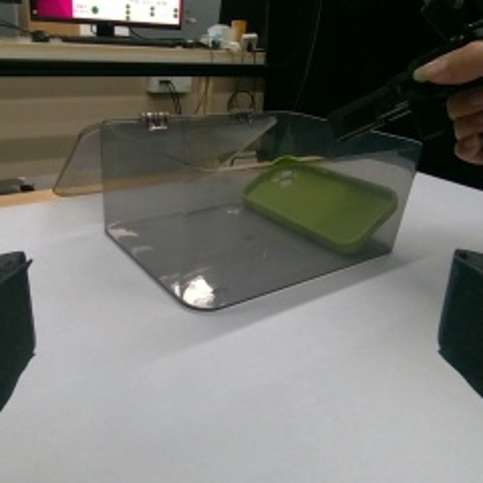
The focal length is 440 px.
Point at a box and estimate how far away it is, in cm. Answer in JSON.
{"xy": [254, 206], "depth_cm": 27.6}
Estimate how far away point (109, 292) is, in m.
0.309
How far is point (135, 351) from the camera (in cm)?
25.4
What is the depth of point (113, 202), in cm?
36.6
